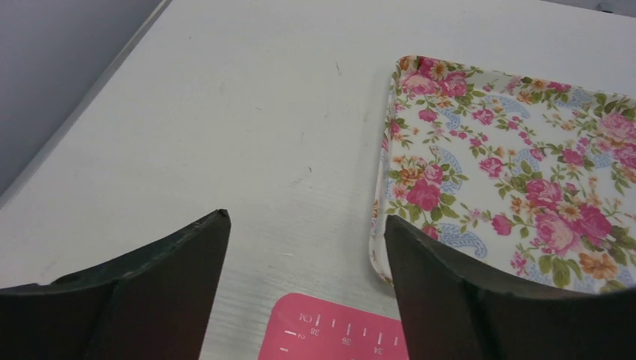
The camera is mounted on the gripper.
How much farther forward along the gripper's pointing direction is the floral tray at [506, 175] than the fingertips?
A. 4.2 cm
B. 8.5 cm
B.
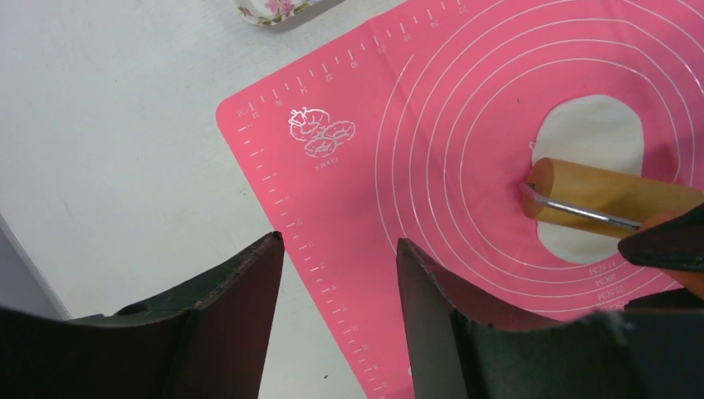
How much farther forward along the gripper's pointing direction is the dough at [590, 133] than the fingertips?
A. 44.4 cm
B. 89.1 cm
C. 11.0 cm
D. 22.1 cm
C.
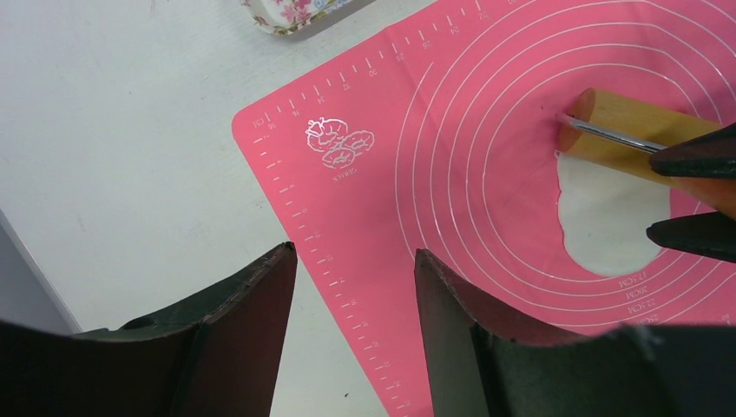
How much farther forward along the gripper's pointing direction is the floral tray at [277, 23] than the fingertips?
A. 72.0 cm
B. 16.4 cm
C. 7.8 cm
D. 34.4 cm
B.
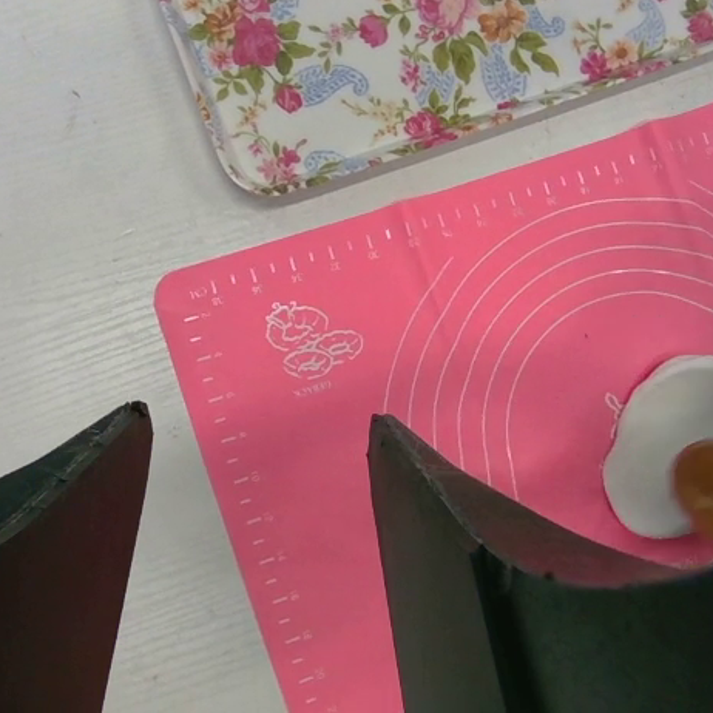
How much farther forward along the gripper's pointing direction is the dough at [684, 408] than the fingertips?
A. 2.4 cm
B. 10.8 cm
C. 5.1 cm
B.
